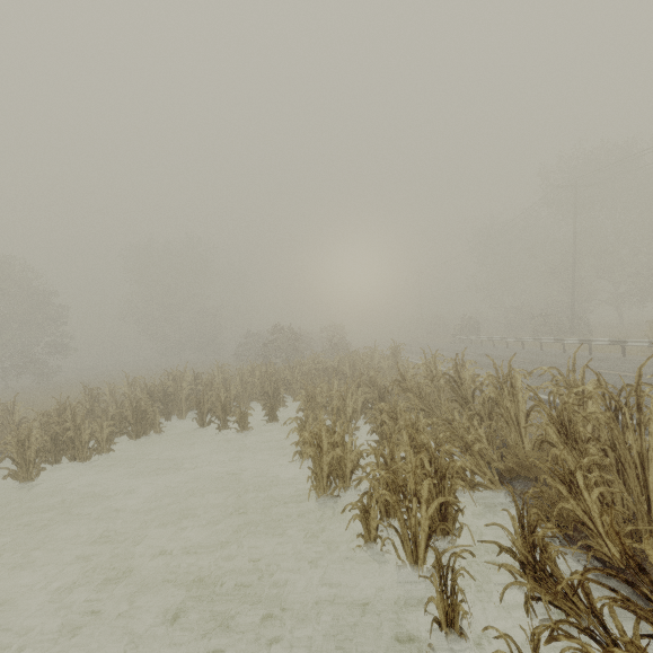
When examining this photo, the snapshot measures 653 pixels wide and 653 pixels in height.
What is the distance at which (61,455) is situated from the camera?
980 centimetres

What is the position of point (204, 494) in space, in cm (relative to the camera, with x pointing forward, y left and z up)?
(824, 285, -395)

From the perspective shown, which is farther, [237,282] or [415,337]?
[237,282]

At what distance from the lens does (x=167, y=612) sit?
4.63 metres

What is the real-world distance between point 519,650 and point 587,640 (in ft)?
5.47

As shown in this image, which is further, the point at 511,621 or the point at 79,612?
the point at 79,612

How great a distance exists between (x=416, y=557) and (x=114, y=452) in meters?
10.6

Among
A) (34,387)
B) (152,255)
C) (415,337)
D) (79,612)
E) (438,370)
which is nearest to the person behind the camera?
(79,612)

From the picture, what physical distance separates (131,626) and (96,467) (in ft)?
23.5

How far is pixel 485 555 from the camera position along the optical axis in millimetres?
5216

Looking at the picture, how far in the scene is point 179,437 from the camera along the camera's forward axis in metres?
12.6

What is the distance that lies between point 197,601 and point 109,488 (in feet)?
18.2

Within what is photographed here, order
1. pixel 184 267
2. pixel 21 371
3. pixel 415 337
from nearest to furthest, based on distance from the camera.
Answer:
1. pixel 21 371
2. pixel 184 267
3. pixel 415 337

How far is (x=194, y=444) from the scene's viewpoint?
1176cm

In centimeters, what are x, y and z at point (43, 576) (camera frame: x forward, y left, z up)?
(563, 461, -409)

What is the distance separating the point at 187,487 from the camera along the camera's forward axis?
8.71 metres

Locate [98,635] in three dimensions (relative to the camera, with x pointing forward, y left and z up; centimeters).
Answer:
(434, 286, -389)

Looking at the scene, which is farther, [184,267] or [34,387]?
[184,267]

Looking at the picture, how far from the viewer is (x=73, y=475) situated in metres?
9.73

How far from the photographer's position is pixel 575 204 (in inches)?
1127

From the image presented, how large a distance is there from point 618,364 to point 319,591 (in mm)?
14804
